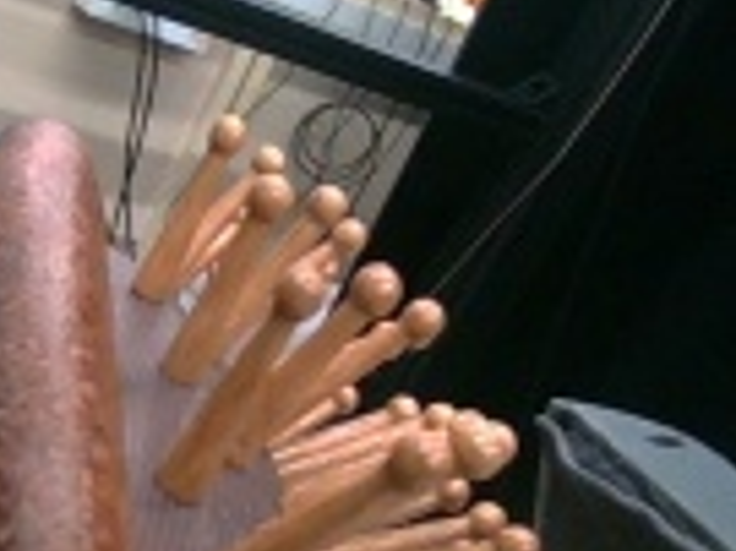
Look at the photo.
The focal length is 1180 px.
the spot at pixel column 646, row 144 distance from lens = 1.42 metres
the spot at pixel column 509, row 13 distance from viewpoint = 1.35 metres
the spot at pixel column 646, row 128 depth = 1.41 metres
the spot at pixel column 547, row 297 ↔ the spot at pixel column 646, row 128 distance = 0.22 metres
